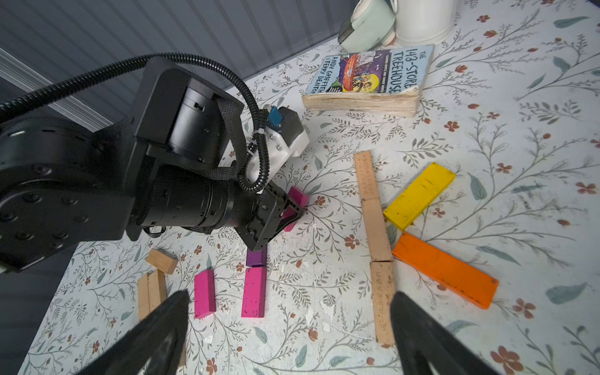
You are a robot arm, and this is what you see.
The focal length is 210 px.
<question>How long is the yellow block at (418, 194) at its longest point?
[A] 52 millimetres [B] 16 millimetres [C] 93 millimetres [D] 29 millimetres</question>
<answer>C</answer>
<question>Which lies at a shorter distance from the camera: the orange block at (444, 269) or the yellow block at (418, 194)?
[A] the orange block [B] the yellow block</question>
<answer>A</answer>
